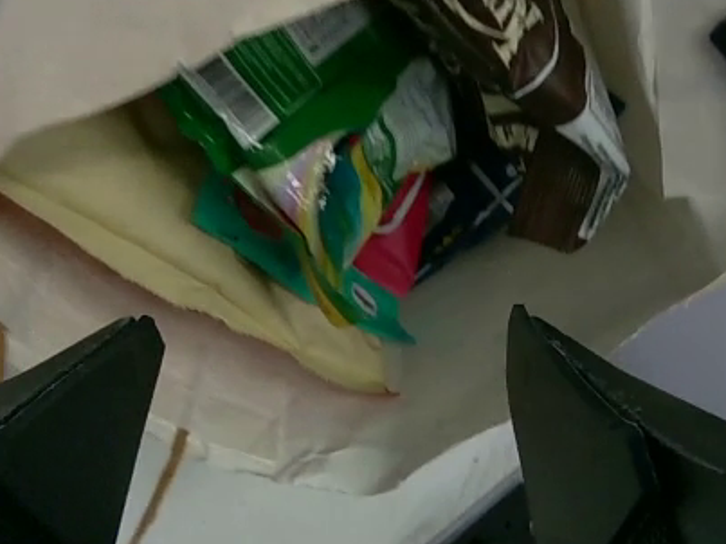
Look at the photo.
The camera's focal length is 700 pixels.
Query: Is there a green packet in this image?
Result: yes
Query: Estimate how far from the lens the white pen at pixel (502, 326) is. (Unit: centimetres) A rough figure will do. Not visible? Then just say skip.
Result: skip
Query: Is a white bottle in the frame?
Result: no
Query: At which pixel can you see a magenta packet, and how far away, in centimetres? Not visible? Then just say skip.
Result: (395, 242), 32 centimeters
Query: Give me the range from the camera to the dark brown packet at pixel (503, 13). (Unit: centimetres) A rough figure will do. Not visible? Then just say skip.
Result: The image puts the dark brown packet at pixel (503, 13) at a depth of 20 centimeters.
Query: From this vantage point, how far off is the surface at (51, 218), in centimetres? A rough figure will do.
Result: Relative to the camera, the surface at (51, 218) sits at a depth of 22 centimeters.
